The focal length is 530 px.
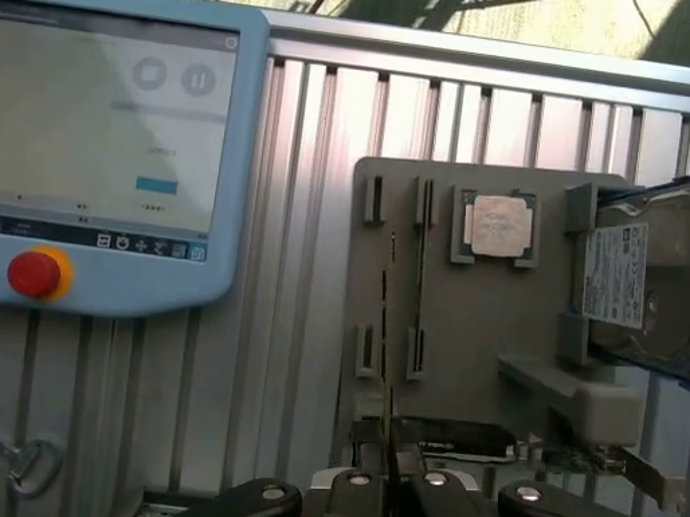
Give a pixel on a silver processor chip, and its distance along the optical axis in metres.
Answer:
(498,227), 0.384 metres

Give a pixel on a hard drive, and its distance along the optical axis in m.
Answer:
(658,278), 0.290 m

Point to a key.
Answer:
(14, 454)

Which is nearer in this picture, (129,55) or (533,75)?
(129,55)

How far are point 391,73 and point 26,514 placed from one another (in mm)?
430

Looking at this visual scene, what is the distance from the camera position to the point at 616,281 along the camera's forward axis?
0.333 meters

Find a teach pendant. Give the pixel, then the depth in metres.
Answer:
[65, 138], 0.366 metres

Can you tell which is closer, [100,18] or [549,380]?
[549,380]

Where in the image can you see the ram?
[388, 339]

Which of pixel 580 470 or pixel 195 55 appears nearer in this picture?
pixel 580 470

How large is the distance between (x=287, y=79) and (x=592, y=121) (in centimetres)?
23.6

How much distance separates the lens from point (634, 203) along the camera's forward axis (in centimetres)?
32.6

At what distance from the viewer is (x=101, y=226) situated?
0.362 metres

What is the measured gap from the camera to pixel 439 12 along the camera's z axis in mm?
1242

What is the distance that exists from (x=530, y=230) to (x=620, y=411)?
159 millimetres

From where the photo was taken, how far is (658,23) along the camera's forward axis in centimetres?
125.3

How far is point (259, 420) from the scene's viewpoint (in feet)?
1.295

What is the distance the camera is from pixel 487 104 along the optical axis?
0.410 metres

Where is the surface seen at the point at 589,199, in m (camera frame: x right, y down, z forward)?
(0.170, -0.041, 0.364)

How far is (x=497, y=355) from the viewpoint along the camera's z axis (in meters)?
0.395

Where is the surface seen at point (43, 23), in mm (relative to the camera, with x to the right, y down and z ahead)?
(-210, -164, 368)

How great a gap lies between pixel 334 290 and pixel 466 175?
0.431 feet
